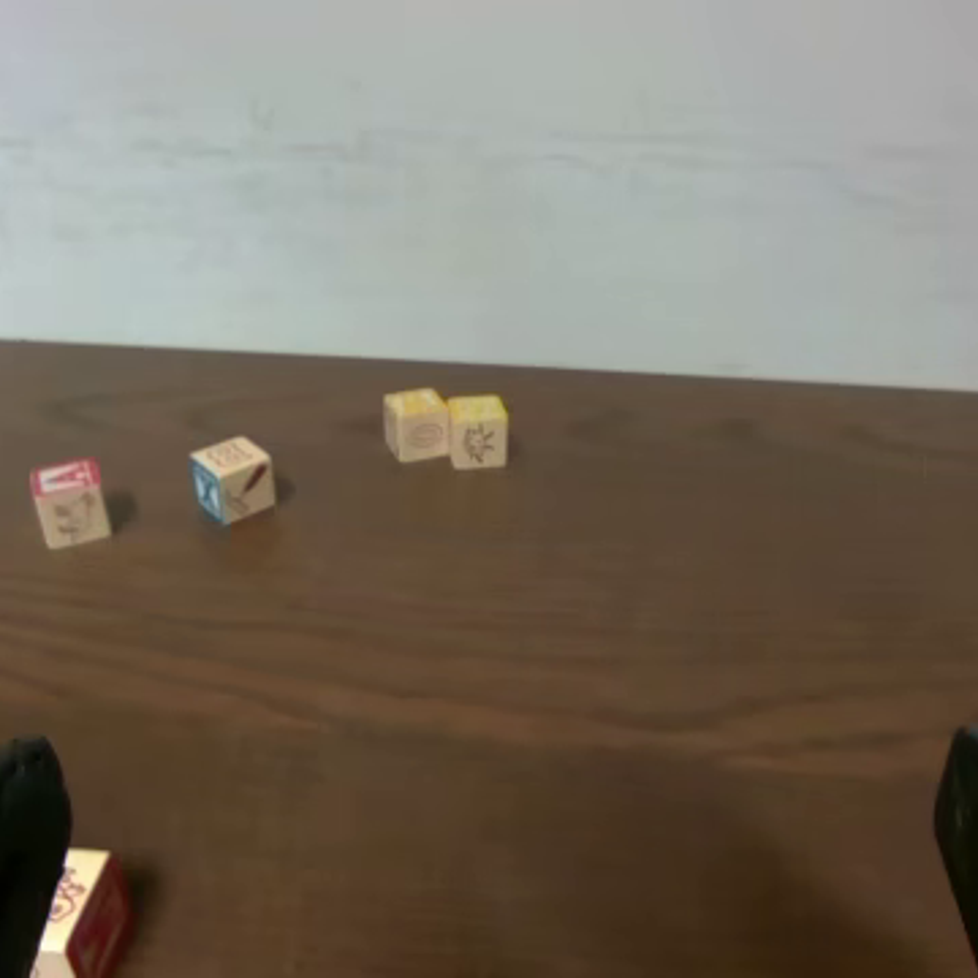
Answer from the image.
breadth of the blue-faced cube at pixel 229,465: 4 cm
